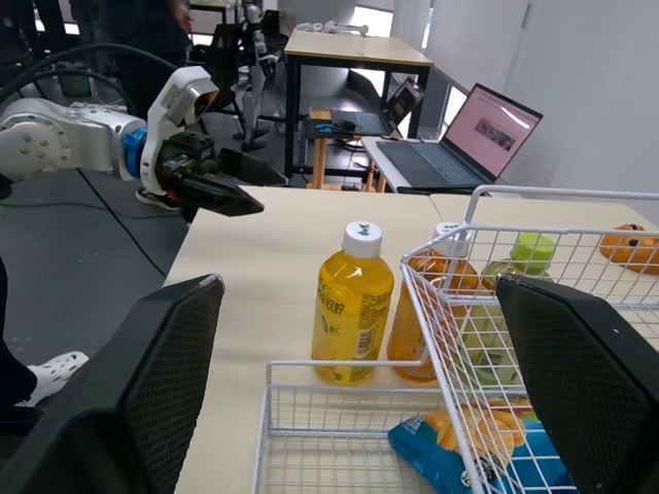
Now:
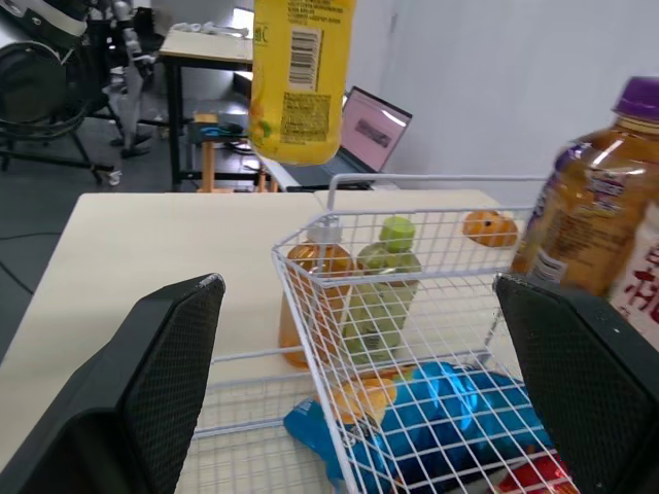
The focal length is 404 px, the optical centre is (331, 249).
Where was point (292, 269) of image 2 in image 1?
[421, 283]
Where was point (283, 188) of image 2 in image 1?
[394, 188]
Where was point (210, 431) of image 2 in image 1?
[315, 431]
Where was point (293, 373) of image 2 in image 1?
[404, 387]
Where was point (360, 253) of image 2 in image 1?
[485, 271]
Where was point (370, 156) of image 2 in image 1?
[489, 159]
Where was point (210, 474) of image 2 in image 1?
[312, 475]
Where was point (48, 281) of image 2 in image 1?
[180, 264]
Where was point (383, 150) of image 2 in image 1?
[505, 153]
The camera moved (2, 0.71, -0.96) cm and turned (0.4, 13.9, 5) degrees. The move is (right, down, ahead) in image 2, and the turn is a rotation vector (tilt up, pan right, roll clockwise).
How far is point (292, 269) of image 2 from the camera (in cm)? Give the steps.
Match in image 1: (421, 283)
Lens distortion: small
With the camera's turn undone = (421, 283) rotated by (-0.4, -13.9, -5) degrees = (324, 281)
Disparity in x = 324 − 292 = 32 px
Pixels from centre = 324 − 331 = -7 px
Depth = (focal length × move right − pixels from centre × move ahead) ÷ disparity = (404 × 2 − (-7) × (-0.96)) ÷ 32 = (808 − 6.72) ÷ 32 = 801.28 ÷ 32 = 25.0 cm
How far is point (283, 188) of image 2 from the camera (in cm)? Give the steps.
Match in image 1: (394, 188)
Lens distortion: small
With the camera's turn undone = (394, 188) rotated by (-0.4, -13.9, -5) degrees = (290, 190)
Disparity in x = 290 − 283 = 7 px, too small to triangulate
Depth by eye ≈ 104.6 cm
